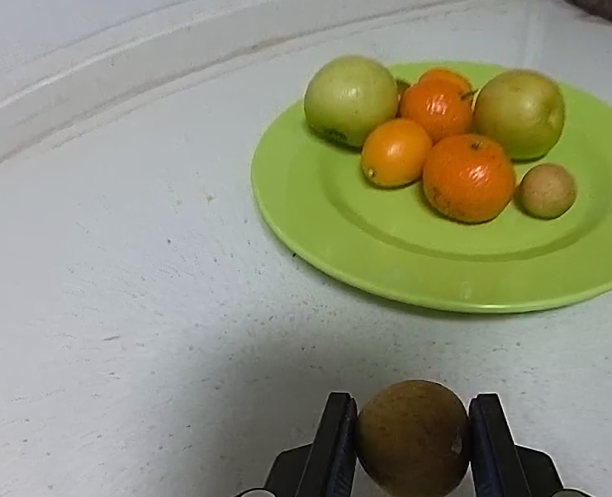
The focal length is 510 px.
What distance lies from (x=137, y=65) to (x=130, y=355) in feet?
0.930

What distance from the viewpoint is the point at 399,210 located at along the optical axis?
238 millimetres

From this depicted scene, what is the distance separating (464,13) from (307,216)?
38.0 cm

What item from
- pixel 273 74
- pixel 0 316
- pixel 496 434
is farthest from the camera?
pixel 273 74

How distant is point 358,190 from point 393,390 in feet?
0.517

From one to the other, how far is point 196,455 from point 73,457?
54 millimetres

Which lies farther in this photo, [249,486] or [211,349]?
[211,349]

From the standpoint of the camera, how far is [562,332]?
179 mm

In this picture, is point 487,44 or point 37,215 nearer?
point 37,215

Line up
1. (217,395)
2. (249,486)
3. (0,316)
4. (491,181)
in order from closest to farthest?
(249,486) < (217,395) < (491,181) < (0,316)

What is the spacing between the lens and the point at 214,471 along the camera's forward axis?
6.35 inches

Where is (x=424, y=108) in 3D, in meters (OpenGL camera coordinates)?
(0.059, 0.073, -0.252)

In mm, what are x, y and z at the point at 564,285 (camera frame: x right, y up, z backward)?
(97, -13, -174)

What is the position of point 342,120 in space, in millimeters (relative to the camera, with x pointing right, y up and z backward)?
(17, 65, -252)

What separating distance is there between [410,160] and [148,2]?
291 mm

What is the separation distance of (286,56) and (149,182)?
0.189 m

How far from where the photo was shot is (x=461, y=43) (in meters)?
0.411

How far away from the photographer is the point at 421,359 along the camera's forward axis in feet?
0.598

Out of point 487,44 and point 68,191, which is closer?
point 68,191

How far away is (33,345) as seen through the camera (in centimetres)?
21.7

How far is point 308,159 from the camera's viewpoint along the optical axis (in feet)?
0.866

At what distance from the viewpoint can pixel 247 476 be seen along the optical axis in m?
0.158

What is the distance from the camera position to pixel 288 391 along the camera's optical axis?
18.1cm
